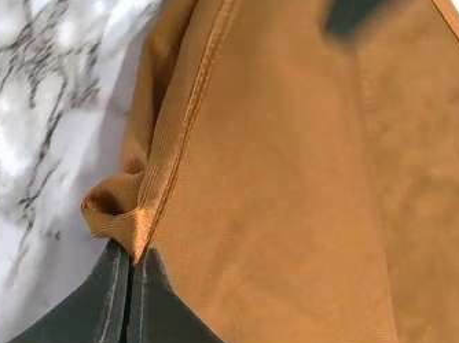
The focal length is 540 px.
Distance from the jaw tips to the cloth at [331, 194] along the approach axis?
6.3 cm
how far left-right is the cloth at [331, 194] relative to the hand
right by 7.9 cm
